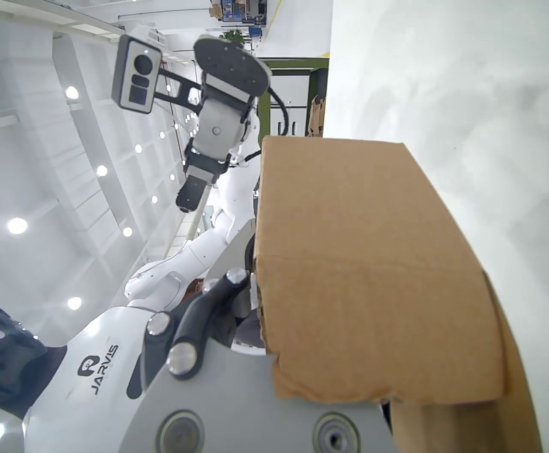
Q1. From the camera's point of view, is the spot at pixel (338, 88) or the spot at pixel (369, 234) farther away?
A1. The spot at pixel (338, 88).

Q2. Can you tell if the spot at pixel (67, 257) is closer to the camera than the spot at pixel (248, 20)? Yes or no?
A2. Yes.

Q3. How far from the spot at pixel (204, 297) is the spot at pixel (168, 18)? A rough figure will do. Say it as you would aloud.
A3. Seven hundred twenty centimetres.

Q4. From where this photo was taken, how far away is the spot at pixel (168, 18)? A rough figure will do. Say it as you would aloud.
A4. Four hundred seventy-two centimetres.

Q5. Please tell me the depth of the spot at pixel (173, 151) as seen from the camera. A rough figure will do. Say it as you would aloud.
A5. Seven hundred forty-one centimetres.

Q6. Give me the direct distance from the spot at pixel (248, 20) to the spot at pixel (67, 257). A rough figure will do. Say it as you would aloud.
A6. Six hundred forty-eight centimetres.

